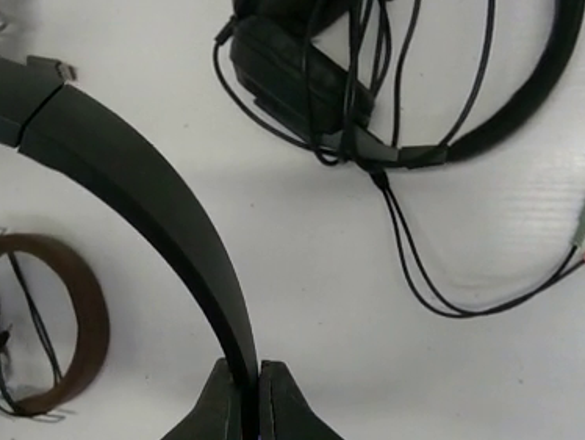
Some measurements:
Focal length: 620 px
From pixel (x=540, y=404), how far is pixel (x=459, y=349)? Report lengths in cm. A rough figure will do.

5 cm

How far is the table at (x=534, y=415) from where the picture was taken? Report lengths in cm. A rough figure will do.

35 cm

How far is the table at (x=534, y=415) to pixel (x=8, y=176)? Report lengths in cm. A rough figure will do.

45 cm

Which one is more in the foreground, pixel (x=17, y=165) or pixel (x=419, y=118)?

pixel (x=419, y=118)

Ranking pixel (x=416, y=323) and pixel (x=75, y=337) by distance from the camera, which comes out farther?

pixel (x=75, y=337)

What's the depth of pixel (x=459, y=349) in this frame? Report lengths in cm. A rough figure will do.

36 cm

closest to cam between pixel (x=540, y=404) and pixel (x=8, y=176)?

pixel (x=540, y=404)

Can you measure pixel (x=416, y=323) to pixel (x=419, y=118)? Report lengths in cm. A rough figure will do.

12 cm

